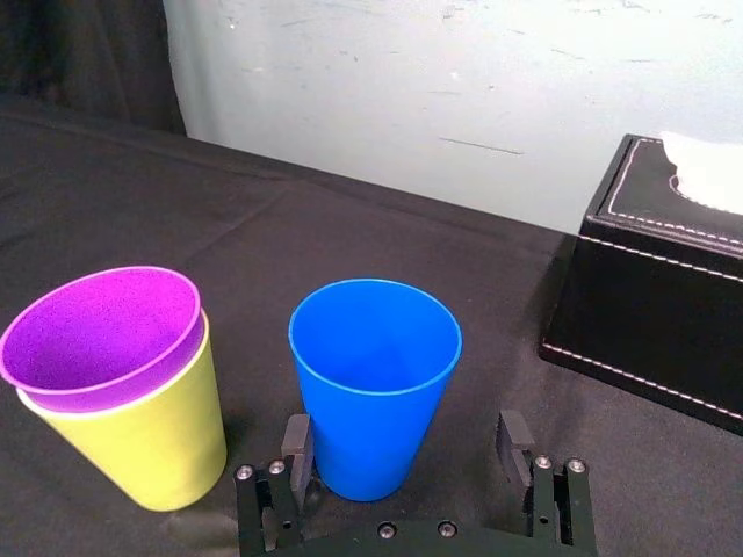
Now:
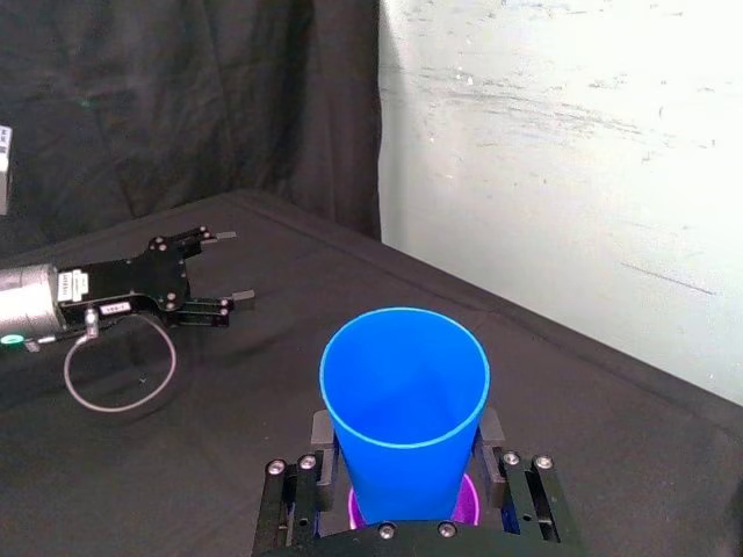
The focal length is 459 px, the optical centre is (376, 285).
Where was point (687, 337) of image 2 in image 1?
[505, 203]
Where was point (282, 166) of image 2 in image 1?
[45, 64]
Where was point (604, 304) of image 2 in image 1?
[430, 186]
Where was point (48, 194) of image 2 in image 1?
out of view
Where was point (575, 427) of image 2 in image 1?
[381, 268]
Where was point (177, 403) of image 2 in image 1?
out of view
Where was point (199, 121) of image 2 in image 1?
out of view
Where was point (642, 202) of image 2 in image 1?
[449, 67]
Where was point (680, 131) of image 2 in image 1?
out of view
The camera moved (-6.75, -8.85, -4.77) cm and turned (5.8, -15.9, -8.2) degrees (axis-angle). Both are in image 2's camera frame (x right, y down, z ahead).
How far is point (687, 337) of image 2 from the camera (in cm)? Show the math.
Match in image 1: (505, 203)
Lens distortion: small
With the camera's turn undone = (505, 203) rotated by (-5.8, 15.9, 8.2) degrees = (664, 274)
Parallax in y = 274 - 337 = -63 px
Pixels from centre = 274 - 285 = -11 px
Depth = (focal length · move down - pixels from centre · move ahead) / parallax = (459 · (-8.85) - (-11) · (-4.77)) / (-63) = (-4062.15 - 52.47) / (-63) = -4114.62 / (-63) = 65.3 cm
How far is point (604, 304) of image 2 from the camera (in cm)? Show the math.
Match in image 1: (430, 186)
Lens distortion: small
With the camera's turn undone = (430, 186) rotated by (-5.8, 15.9, 8.2) degrees = (576, 247)
Parallax in y = 247 - 304 = -57 px
Pixels from centre = 247 - 285 = -38 px
Depth = (focal length · move down - pixels from centre · move ahead) / parallax = (459 · (-8.85) - (-38) · (-4.77)) / (-57) = (-4062.15 - 181.26) / (-57) = -4243.41 / (-57) = 74.4 cm
